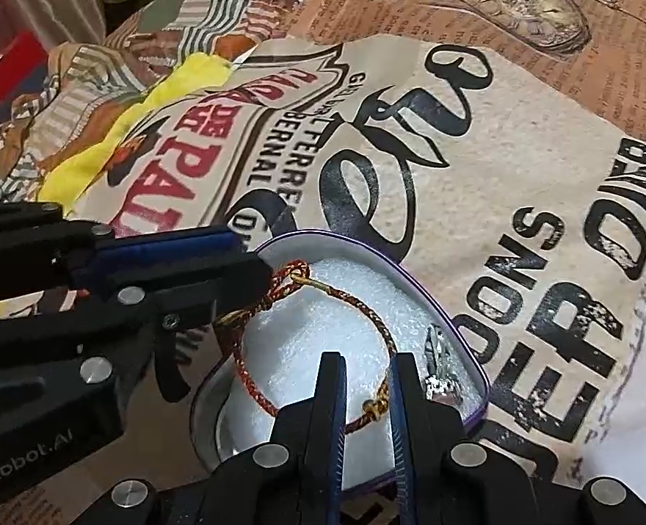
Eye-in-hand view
(1) For this image, determine the depth of the purple-rimmed jewelry tin at <462, 352>. A rough figure will do.
Solution: 15 cm
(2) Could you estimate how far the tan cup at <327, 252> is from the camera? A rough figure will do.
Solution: I can't spot any tan cup.
(3) Please report the distance between the lens and point <415, 73>. A rough figure will do.
Solution: 27 cm
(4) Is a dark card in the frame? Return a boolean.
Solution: false
